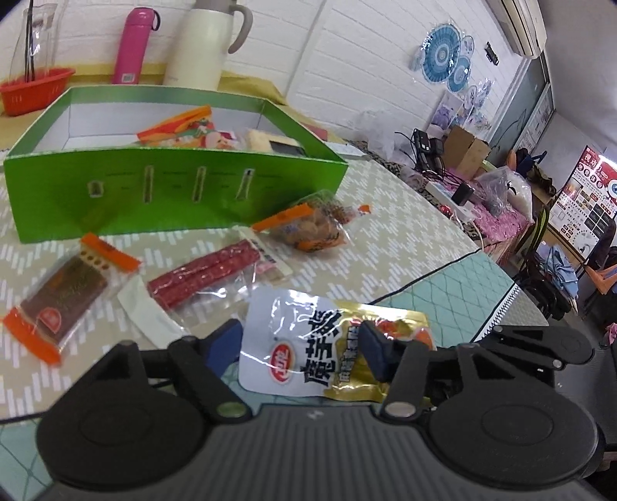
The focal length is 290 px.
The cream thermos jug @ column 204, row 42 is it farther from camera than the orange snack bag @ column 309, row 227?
Yes
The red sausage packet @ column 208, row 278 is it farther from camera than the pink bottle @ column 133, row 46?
No
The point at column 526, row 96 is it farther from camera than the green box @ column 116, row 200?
Yes
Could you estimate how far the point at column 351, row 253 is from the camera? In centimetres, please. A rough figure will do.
27 centimetres
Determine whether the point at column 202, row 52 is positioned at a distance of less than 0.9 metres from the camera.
Yes
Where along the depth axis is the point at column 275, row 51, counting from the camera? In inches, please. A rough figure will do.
25 inches
